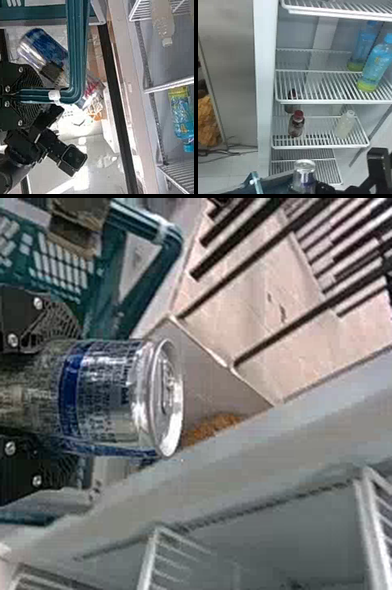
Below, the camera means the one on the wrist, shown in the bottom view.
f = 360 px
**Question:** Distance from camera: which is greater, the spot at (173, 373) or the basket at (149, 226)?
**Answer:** the basket at (149, 226)

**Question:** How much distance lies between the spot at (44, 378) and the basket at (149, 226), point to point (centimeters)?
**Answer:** 12.0 cm

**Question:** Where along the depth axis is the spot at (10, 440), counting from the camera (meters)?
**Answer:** 0.139 m

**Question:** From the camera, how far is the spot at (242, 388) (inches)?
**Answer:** 53.3 in

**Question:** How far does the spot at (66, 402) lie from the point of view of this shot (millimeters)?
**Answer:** 143 mm

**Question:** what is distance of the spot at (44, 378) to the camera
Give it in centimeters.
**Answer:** 14.7 cm

